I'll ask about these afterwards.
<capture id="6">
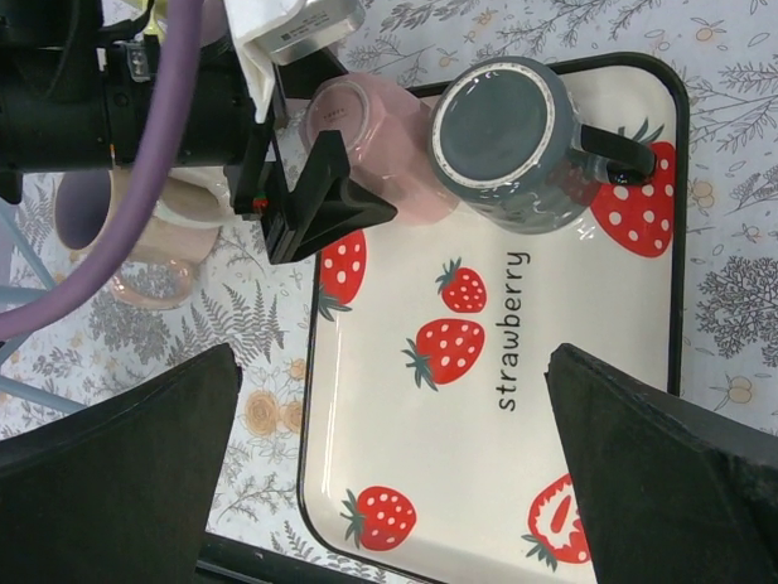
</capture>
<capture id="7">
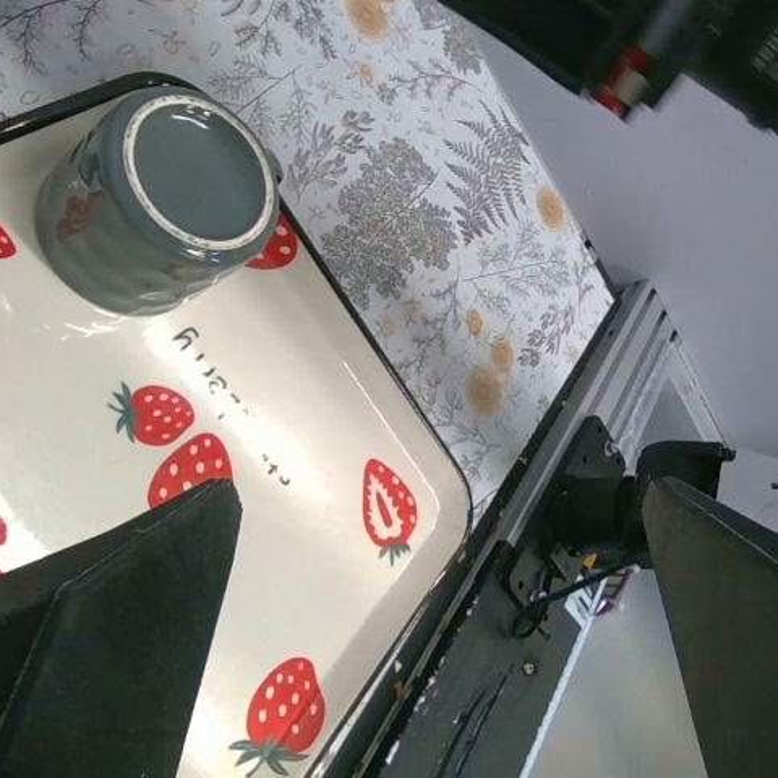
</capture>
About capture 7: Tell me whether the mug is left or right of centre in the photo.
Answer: left
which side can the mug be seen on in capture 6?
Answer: right
